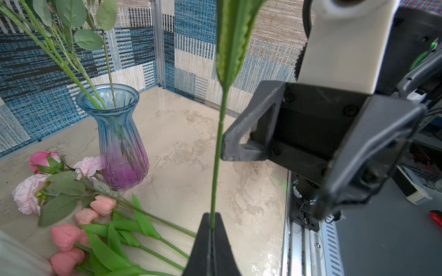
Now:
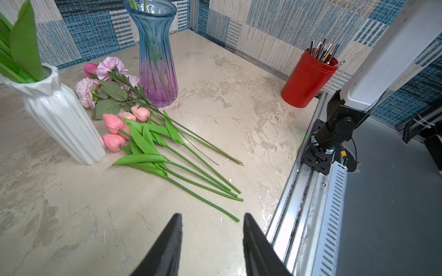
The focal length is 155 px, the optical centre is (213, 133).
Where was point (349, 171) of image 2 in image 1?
[336, 220]
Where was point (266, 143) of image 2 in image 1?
[252, 207]
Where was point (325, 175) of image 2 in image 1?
[316, 232]
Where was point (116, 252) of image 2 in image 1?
out of view
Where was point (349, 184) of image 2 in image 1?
[341, 237]
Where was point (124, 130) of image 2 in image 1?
[81, 243]
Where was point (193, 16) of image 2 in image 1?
[160, 73]
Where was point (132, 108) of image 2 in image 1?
[92, 204]
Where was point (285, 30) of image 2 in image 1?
[247, 83]
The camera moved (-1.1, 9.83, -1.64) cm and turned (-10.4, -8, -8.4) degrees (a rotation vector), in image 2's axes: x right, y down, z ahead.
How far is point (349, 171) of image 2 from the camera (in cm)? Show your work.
In image 1: (336, 220)
Lens distortion: small, but non-square pixels can throw off triangulation
Depth by eye ~ 42.7 cm
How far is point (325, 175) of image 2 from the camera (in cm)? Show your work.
In image 1: (316, 232)
Lens distortion: small, but non-square pixels can throw off triangulation
Depth by eye ~ 40.5 cm
